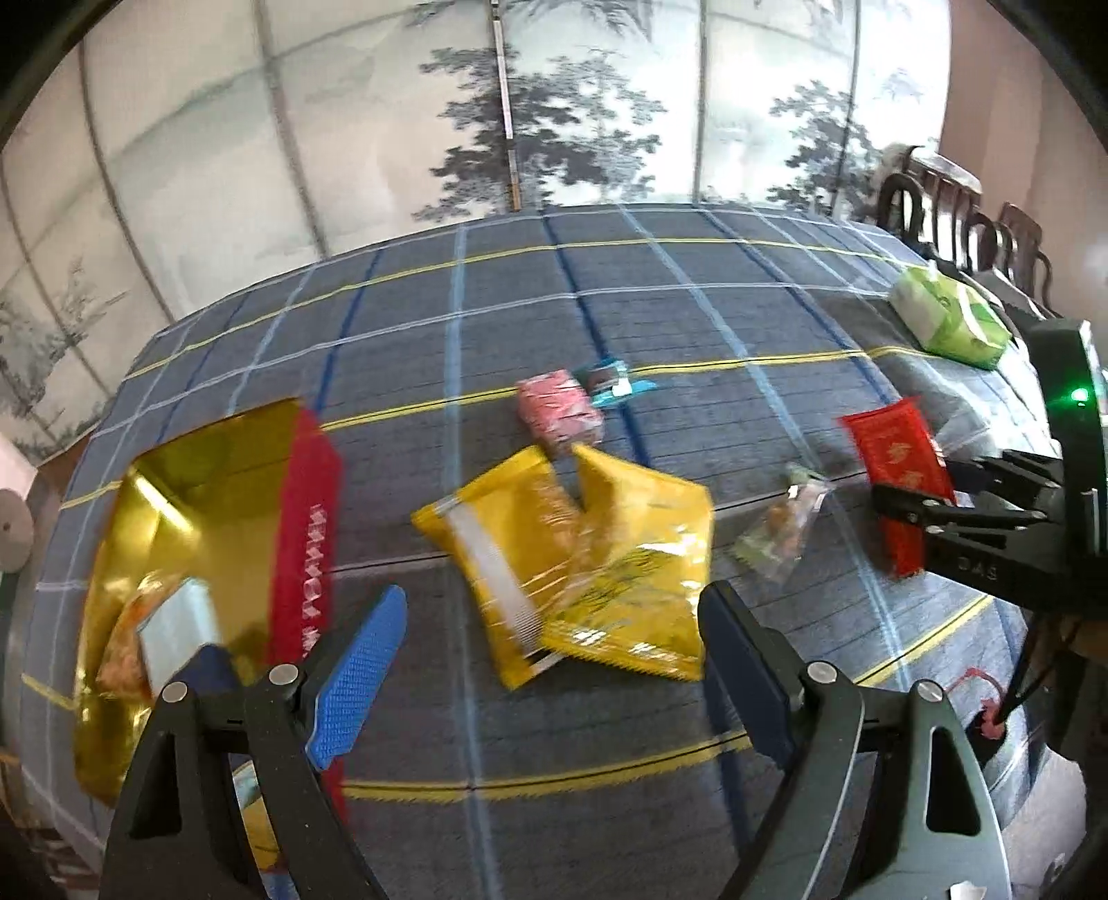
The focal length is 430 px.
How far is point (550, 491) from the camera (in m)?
0.20
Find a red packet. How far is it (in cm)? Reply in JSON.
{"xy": [898, 451], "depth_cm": 18.7}
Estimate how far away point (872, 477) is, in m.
0.19
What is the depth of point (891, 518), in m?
0.17
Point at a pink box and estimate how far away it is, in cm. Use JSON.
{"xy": [559, 414], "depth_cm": 21.8}
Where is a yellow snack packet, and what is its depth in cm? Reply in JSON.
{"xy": [624, 607], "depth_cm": 15.4}
